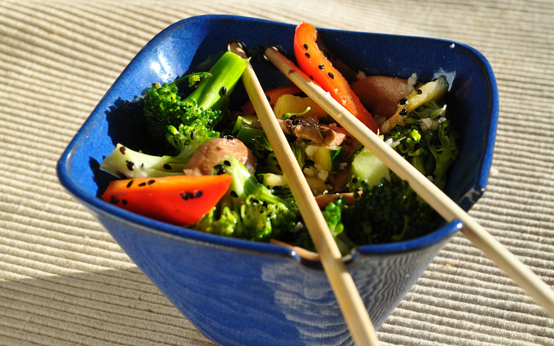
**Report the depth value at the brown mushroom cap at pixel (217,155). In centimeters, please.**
24.5cm

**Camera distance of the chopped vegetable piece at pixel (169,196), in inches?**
8.9in

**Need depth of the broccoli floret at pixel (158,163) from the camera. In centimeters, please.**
25.6cm

